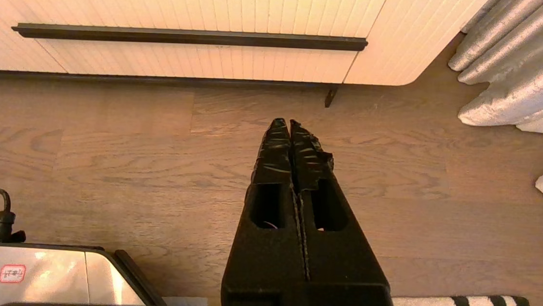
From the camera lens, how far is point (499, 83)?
0.726 meters

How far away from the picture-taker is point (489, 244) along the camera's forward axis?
2.297 feet

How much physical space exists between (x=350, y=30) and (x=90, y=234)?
669 millimetres

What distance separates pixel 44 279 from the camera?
0.408m

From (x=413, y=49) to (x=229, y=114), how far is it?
432 mm

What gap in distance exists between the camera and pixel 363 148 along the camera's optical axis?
0.763 meters

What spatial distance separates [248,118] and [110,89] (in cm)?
36.9

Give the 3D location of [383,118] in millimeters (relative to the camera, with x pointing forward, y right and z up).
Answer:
(792, 281, 88)

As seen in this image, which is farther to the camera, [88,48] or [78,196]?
[78,196]

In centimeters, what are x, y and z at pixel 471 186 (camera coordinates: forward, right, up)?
(74.3, 46.8, -7.9)

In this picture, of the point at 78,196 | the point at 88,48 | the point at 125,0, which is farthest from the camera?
the point at 78,196

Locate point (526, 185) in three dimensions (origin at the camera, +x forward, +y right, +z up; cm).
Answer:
(75.0, 60.0, -7.7)

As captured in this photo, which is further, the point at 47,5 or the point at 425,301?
the point at 425,301

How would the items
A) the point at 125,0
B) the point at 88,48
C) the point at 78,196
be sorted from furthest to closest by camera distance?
1. the point at 78,196
2. the point at 88,48
3. the point at 125,0

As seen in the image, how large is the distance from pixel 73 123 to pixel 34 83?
6.60 inches

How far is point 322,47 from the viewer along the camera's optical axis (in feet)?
1.759

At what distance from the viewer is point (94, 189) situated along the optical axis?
2.288ft

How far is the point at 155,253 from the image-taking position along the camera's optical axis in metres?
0.661

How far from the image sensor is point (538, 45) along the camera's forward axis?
2.048 feet

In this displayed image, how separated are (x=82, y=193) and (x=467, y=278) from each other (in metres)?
0.869

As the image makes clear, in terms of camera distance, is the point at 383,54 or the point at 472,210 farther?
the point at 472,210

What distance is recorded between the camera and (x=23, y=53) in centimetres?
58.1

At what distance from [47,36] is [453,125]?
0.896 metres
